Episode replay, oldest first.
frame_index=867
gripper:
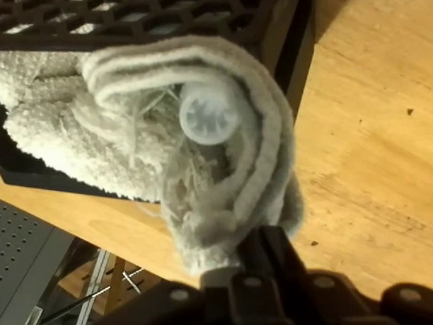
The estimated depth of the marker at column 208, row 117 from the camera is 16 centimeters.
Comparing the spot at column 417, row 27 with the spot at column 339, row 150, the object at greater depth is the spot at column 339, row 150.
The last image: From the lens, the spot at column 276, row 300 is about 12 centimeters away.
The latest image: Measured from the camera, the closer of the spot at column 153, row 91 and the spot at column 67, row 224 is the spot at column 153, row 91.
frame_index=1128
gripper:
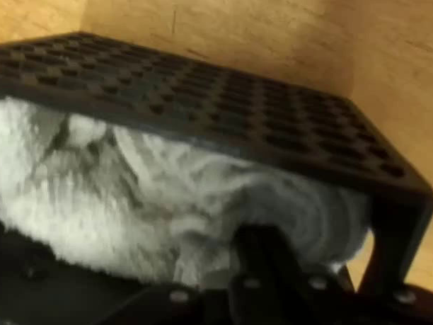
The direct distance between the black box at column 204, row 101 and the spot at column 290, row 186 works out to 4 centimeters.
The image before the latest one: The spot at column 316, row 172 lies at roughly 38 centimeters from the camera.
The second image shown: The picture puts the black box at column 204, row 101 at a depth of 18 centimeters.
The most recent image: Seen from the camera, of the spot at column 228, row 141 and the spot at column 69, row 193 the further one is the spot at column 69, row 193.
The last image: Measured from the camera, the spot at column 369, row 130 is 19 centimeters away.
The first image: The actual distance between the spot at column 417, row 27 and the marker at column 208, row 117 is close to 18 centimeters.
